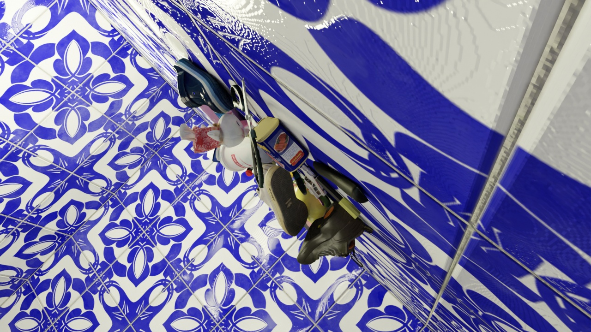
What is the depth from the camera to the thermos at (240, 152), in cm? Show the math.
Edges: (215, 149), (272, 161)
Real size across the line of sight ≈ 15.1 cm
Size in pixels = √((272 - 215)² + (161 - 149)²) = 58 px
Focal length ≈ 420 px
Distance from the camera = focal length × real size / size in pixels = 420 × 15.1 / 58 = 109.3 cm
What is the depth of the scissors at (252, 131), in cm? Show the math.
Edges: (237, 84), (259, 188)
Real size across the line of sight ≈ 19.7 cm
Size in pixels = √((259 - 237)² + (188 - 84)²) = 106 px
Distance from the camera = focal length × real size / size in pixels = 420 × 19.7 / 106 = 78.1 cm
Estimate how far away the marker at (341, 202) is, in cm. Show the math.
Edges: (318, 176), (359, 217)
Real size across the line of sight ≈ 12.7 cm
Size in pixels = √((359 - 318)² + (217 - 176)²) = 58 px
Distance from the camera = focal length × real size / size in pixels = 420 × 12.7 / 58 = 92.0 cm
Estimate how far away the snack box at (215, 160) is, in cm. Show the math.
Edges: (212, 157), (271, 158)
Real size across the line of sight ≈ 17.7 cm
Size in pixels = √((271 - 212)² + (158 - 157)²) = 59 px
Distance from the camera = focal length × real size / size in pixels = 420 × 17.7 / 59 = 126.0 cm
